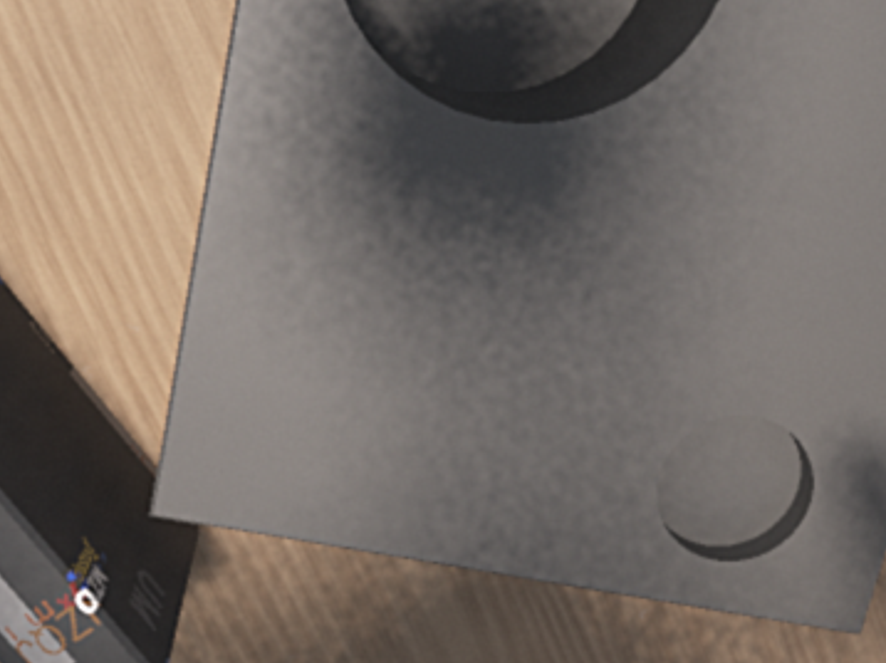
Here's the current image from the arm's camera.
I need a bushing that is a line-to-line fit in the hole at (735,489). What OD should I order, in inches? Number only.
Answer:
0.7
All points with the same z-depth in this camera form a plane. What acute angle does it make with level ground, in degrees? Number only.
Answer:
18
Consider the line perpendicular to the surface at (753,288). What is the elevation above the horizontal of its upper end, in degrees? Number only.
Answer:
90
